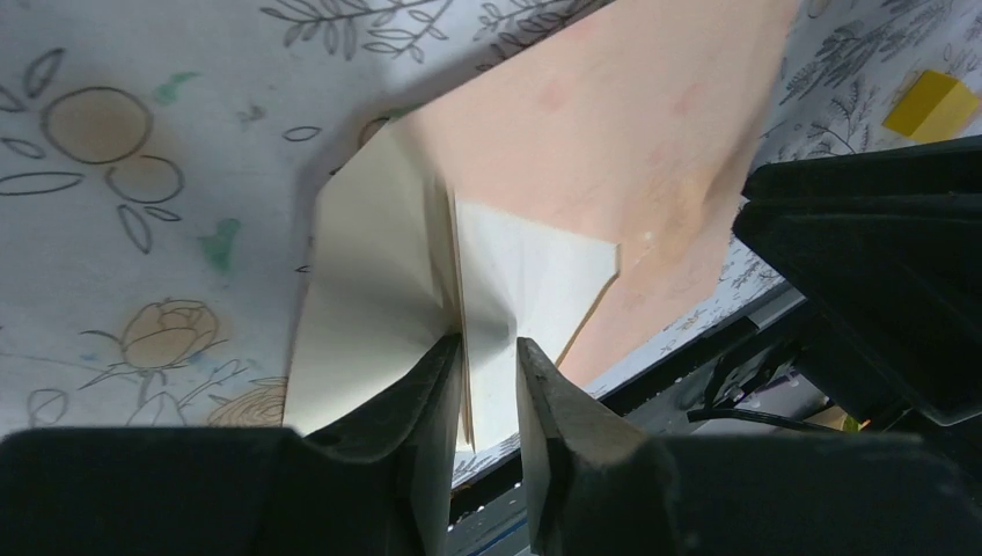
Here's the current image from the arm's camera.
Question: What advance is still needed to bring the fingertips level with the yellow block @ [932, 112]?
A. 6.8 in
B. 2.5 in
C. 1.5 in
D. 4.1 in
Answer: D

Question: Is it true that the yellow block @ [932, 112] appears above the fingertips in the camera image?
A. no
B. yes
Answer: B

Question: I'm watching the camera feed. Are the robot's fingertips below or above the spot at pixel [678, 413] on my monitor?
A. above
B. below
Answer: A

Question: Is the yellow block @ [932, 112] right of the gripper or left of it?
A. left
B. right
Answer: B

